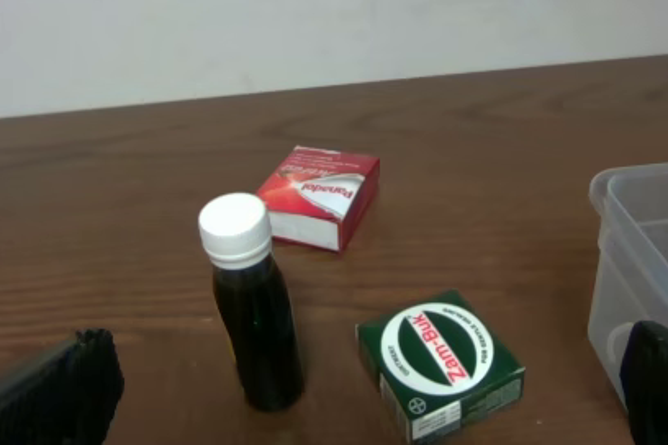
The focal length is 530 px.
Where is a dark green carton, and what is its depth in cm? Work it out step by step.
Location: (446, 373)
Endpoints: (411, 306), (472, 420)
Size in the image = √((472 − 411)² + (420 − 306)²) = 129 px
Real size ≈ 6.2 cm
Depth = focal length × real size / size in the image = 530 × 6.2 / 129 = 25.5 cm
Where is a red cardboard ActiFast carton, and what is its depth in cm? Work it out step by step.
Location: (323, 185)
Endpoints: (259, 189), (366, 205)
Size in the image = √((366 − 259)² + (205 − 189)²) = 108 px
Real size ≈ 7.8 cm
Depth = focal length × real size / size in the image = 530 × 7.8 / 108 = 38.3 cm
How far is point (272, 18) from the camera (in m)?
0.568
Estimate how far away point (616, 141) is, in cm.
47.3
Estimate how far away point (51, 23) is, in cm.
55.5
